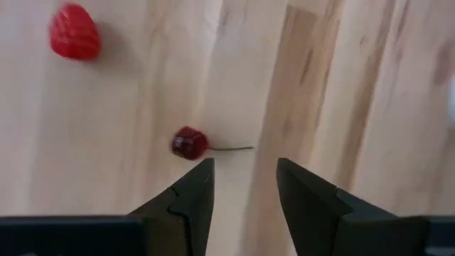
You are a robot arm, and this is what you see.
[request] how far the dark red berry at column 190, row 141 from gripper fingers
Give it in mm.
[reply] Approximately 42 mm.
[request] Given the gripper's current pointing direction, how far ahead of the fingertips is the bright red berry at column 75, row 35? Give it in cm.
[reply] Approximately 2.5 cm.
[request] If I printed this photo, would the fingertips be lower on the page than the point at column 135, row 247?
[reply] No.
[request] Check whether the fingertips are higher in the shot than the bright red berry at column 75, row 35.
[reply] No.
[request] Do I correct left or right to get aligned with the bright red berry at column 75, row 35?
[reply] Left.
